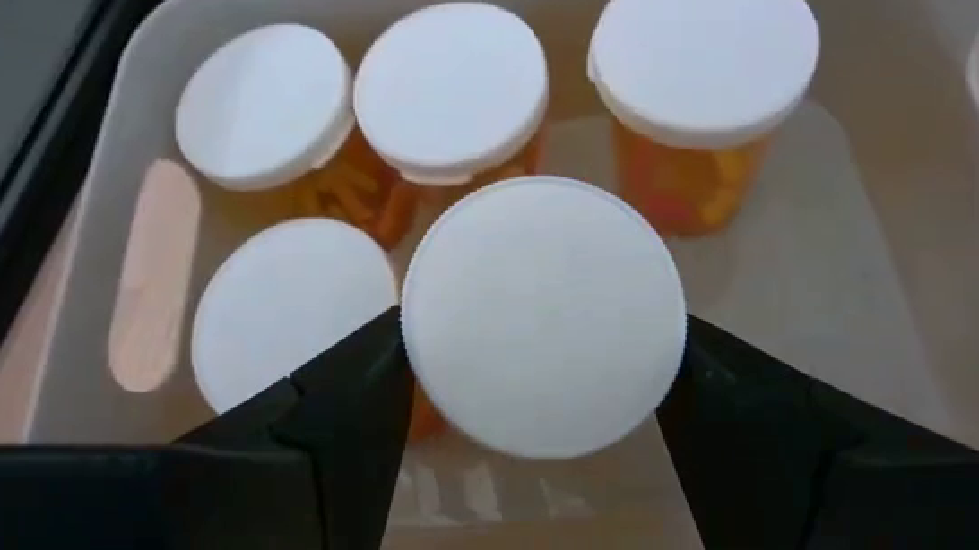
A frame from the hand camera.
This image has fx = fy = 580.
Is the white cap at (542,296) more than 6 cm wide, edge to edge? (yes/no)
No.
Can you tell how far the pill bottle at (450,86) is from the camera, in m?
Around 0.135 m.
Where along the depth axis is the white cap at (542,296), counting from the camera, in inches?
Around 3.8 in.
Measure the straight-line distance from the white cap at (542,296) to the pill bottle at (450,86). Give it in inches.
Around 2.4 in.
